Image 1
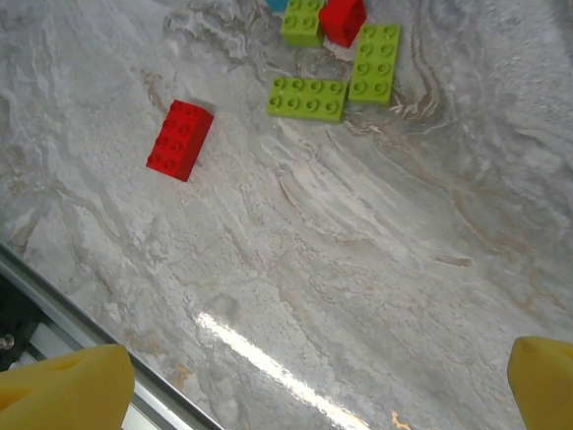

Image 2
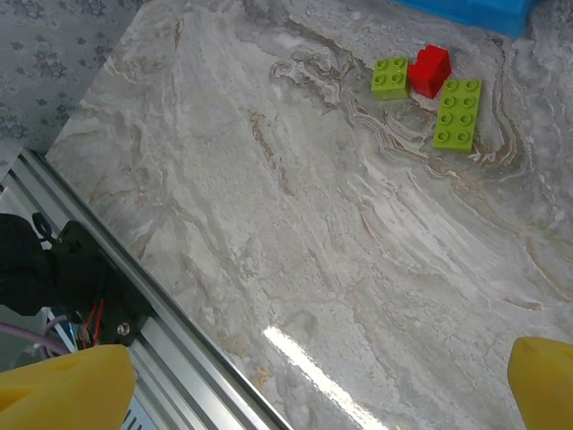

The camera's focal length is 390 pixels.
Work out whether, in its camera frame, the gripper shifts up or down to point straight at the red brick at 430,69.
up
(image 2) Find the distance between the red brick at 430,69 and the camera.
12.7 inches
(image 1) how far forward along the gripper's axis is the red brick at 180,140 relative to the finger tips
9.8 inches
